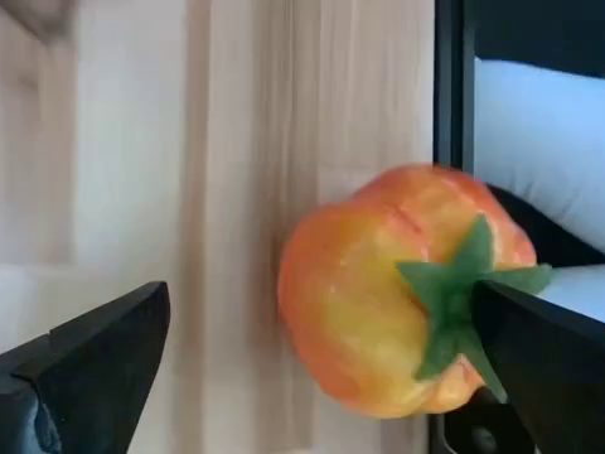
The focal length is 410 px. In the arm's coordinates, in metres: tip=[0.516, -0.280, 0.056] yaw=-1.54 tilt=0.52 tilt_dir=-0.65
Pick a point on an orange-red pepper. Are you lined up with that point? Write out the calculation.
Orange-red pepper: at (382, 309)
Going straight down, the gripper lands at: (270, 287)
Offset right in the picture ≈ 0.014 m
Offset up in the picture ≈ -0.001 m
Picture right, in the arm's axes = (cos(yaw), sin(yaw)) = (cos(-1.54), sin(-1.54)) = (0.031, -1.000)
Picture up, in the arm's axes = (-sin(yaw), cos(yaw)) = (1.000, 0.031)
Move = offset right × picture right + offset up × picture up = 0.014 × (0.031, -1.000) + (-0.001) × (1.000, 0.031) = (-0.001, -0.014) m
Target = tip + move = (0.516, -0.280) + (-0.001, -0.014) = (0.515, -0.294) m
Distance to move = √((-0.001)² + (-0.014)²) = 0.014 m
Lined up (within 0.02 m)? 0.014 < 0.02, so yes
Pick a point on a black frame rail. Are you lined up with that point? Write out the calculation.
Black frame rail: at (450, 76)
Going straight down, the gripper lands at: (270, 287)
Offset right in the picture ≈ 0.079 m
Offset up in the picture ≈ 0.089 m
Picture right, in the arm's axes = (cos(yaw), sin(yaw)) = (cos(-1.54), sin(-1.54)) = (0.031, -1.000)
Picture up, in the arm's axes = (-sin(yaw), cos(yaw)) = (1.000, 0.031)
Move = offset right × picture right + offset up × picture up = 0.079 × (0.031, -1.000) + 0.089 × (1.000, 0.031) = (0.091, -0.076) m
Target = tip + move = (0.516, -0.280) + (0.091, -0.076) = (0.607, -0.356) m
Distance to move = √(0.091² + (-0.076)²) = 0.119 m
Lined up (within 0.02 m)? 0.119 ≥ 0.02, so no
